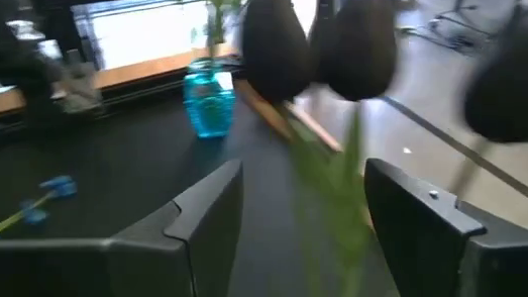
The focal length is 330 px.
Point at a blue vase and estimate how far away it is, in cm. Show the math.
Location: (209, 96)
Edge pixels: (184, 97), (234, 97)
Size in the image = 234 - 184 = 50 px
Real size ~ 7.9 cm
Distance = focal length * real size / size in the image = 330 * 7.9 / 50 = 52.1 cm
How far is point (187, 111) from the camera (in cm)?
61.8
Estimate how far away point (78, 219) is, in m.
0.419
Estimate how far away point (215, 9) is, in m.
0.456
